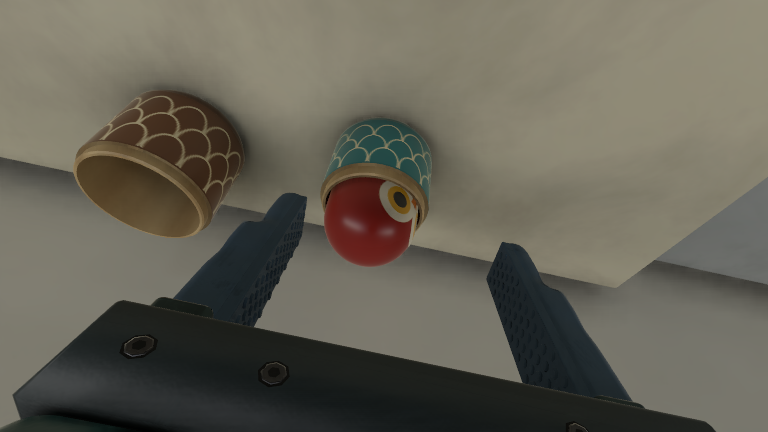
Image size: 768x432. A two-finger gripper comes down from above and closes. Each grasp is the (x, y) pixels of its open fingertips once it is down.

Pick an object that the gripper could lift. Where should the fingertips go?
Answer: [[311, 192], [433, 225]]

